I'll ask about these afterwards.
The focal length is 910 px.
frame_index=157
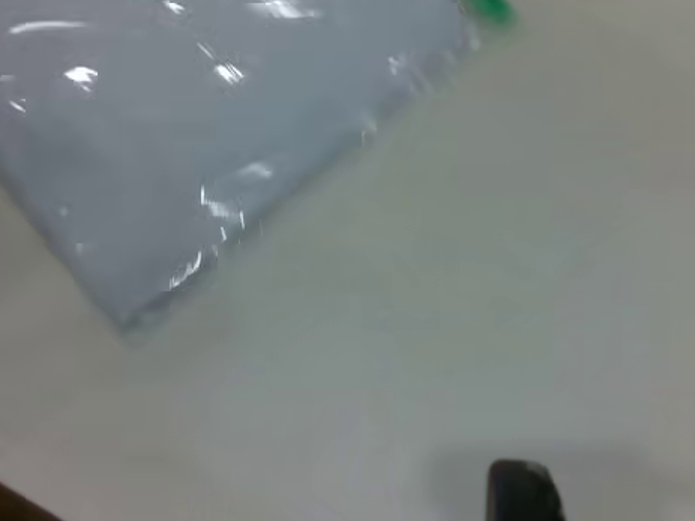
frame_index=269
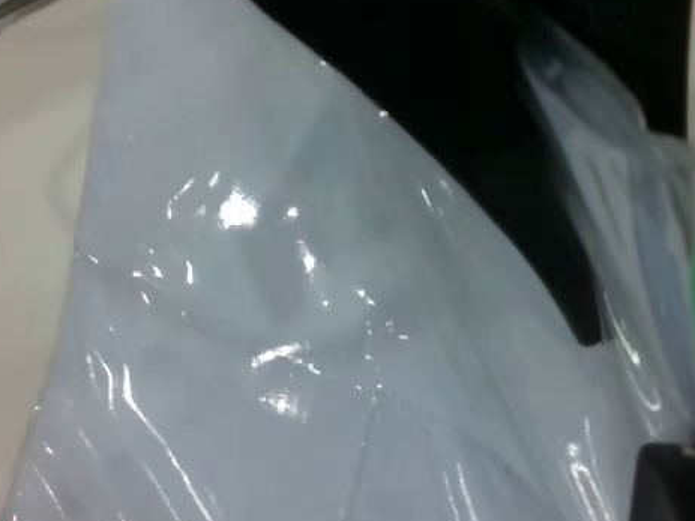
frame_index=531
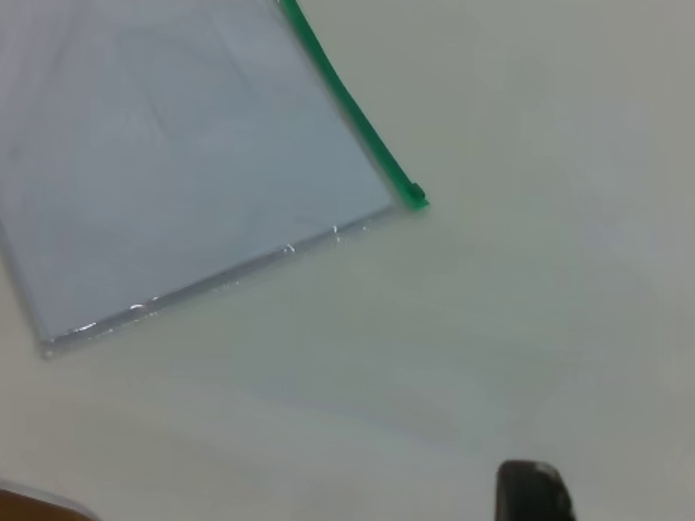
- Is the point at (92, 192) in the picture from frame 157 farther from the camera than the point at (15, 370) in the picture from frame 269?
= yes
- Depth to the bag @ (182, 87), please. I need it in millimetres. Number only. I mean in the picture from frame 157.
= 449
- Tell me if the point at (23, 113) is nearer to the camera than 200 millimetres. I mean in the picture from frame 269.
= no
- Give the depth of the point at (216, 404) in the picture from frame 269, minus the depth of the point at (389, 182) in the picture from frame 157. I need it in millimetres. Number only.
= -158
